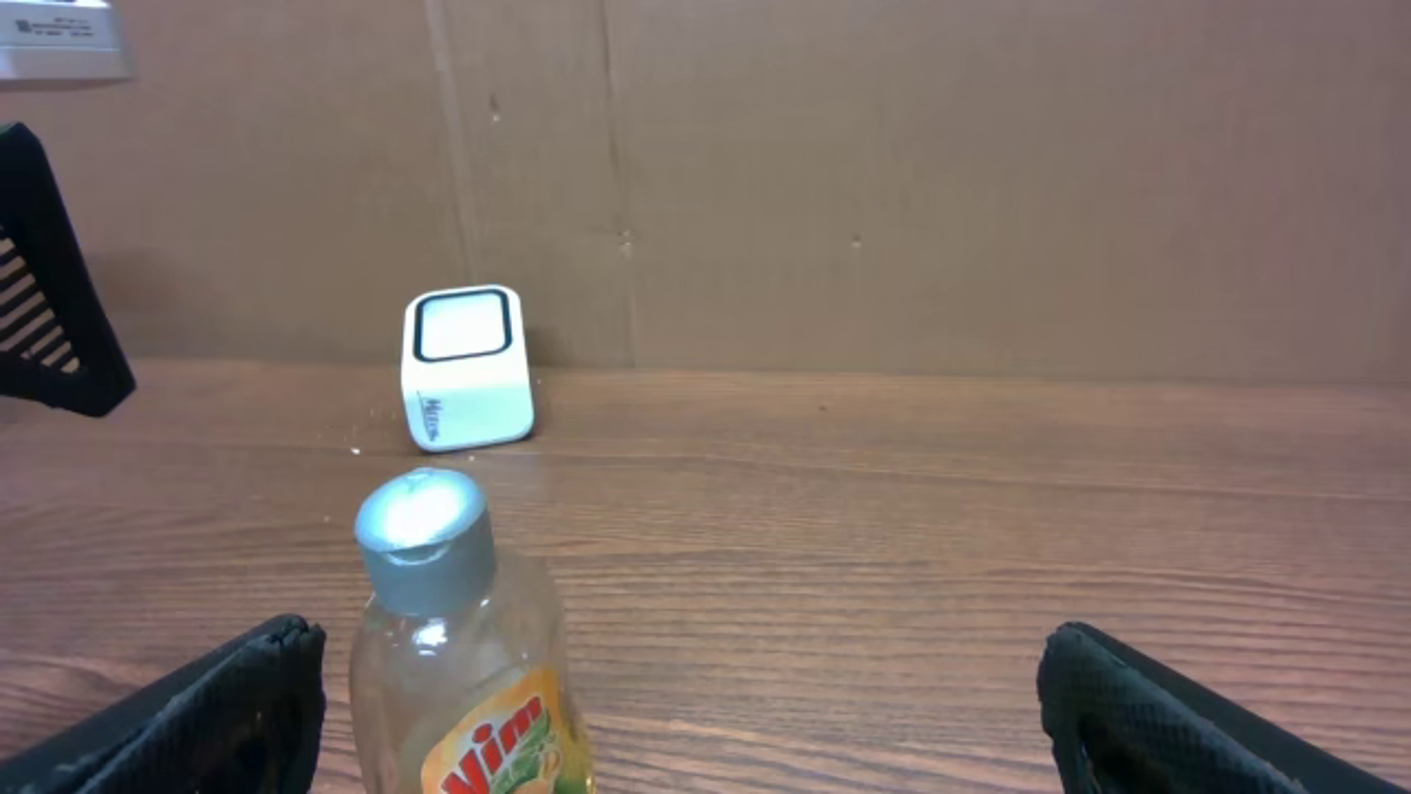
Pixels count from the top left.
- the white barcode scanner at (468, 395) breadth: 9 cm
- depth reading for the bottle at (468, 726): 18 cm
- lens-to-white barcode scanner at (468, 395) distance: 51 cm
